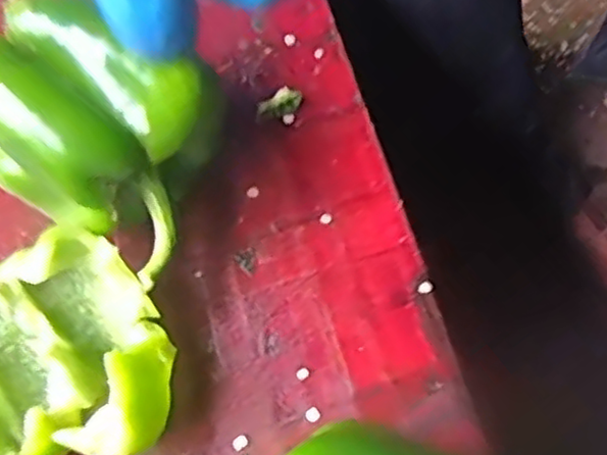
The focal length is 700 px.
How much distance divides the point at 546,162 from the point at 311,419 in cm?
51.5

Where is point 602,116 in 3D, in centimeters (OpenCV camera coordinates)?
(30.1, -11.2, 68.9)

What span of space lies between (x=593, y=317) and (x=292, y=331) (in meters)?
0.451

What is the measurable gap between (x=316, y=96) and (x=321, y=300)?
9.3cm

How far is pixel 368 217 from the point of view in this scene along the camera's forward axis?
0.901 feet

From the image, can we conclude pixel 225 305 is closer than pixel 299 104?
Yes

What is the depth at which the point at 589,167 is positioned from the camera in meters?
0.685

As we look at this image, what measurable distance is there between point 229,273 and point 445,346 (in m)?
0.086

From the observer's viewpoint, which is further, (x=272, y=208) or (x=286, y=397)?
(x=272, y=208)

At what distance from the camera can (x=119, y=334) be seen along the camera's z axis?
0.822ft

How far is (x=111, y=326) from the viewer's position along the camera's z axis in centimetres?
25.1

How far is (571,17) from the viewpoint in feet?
2.468

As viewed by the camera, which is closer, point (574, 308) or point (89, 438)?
point (89, 438)

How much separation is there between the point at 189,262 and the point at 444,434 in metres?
0.114

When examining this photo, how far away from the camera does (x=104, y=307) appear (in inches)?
9.86

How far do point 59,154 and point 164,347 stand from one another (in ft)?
0.235

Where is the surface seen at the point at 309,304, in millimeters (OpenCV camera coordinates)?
(2, 29, 261)

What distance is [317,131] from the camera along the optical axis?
29.6 cm

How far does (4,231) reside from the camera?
0.288 metres

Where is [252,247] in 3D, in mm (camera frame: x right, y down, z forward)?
(-20, 8, 274)

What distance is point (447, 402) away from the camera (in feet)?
0.787

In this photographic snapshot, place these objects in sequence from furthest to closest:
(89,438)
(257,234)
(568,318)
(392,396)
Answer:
(568,318) → (257,234) → (392,396) → (89,438)

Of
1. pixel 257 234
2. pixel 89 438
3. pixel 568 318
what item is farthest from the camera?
pixel 568 318
